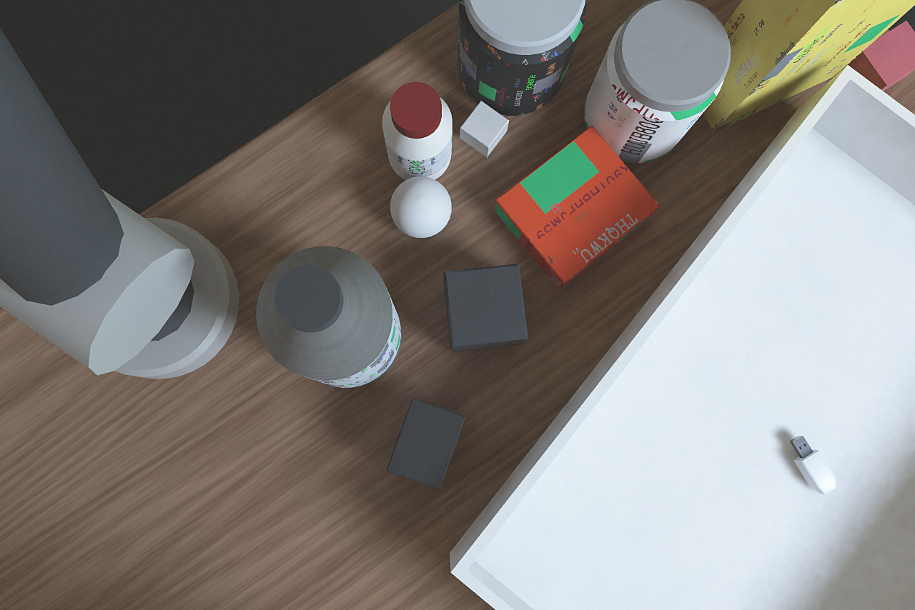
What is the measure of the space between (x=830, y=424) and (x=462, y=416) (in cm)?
24.4

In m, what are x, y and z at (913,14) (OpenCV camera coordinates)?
(0.680, -0.434, 1.312)

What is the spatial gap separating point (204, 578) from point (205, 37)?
950 mm

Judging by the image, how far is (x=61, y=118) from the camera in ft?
4.16

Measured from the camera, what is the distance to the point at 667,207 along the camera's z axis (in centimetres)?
59.2

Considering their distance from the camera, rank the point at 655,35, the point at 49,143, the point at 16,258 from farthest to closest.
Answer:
the point at 655,35
the point at 16,258
the point at 49,143

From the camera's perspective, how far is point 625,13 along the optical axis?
0.61 meters

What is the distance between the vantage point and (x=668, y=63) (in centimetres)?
49.1

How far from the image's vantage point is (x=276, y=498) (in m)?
0.56

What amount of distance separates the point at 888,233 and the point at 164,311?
1.522 feet

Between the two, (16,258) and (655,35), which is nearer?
(16,258)

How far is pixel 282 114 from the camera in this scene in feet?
4.18

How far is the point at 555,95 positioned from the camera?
1.948 ft

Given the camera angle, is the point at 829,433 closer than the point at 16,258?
No

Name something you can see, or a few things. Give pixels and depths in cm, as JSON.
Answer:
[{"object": "bottle", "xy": [417, 131], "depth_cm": 50.6}, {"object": "cube", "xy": [484, 128], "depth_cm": 57.4}]

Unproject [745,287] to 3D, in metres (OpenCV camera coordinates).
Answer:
(0.191, -0.012, 0.583)

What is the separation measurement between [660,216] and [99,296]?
0.36 meters

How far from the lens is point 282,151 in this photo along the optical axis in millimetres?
593
